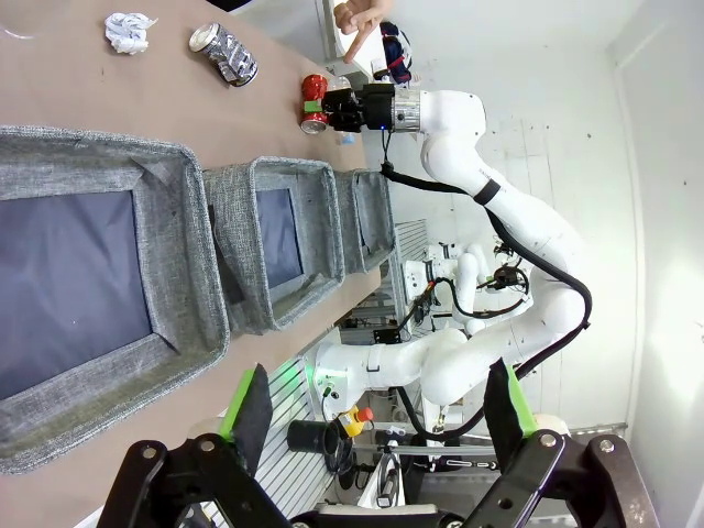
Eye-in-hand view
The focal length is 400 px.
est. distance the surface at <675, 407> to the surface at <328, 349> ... 10.5 ft.
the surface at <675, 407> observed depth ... 7.9 ft.
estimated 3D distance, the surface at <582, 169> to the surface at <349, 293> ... 10.3 ft.
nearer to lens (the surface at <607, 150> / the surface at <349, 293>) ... The surface at <349, 293>.
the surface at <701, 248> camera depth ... 6.7 ft.
